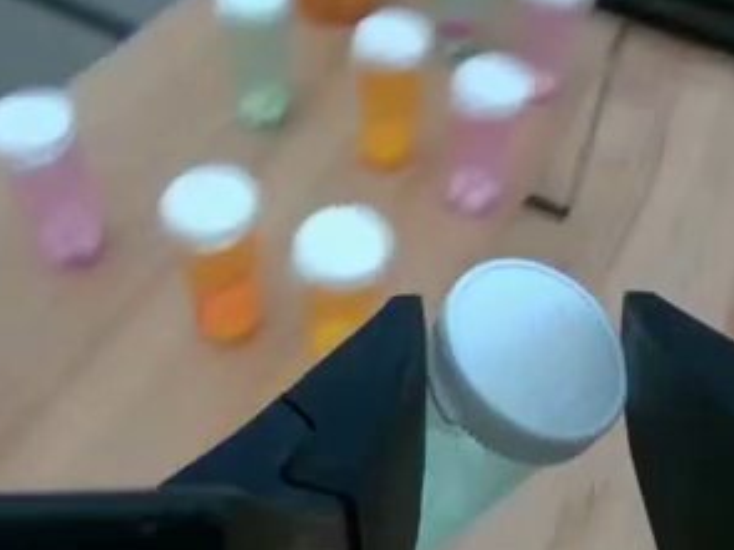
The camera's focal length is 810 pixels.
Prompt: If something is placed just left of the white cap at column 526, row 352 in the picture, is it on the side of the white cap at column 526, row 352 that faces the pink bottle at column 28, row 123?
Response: yes

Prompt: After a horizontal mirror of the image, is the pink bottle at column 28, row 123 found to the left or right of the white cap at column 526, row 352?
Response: right

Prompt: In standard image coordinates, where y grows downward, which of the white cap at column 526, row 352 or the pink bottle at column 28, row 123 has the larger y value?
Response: the white cap

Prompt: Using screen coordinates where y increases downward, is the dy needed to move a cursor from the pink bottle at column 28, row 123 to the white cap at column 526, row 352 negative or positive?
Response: positive

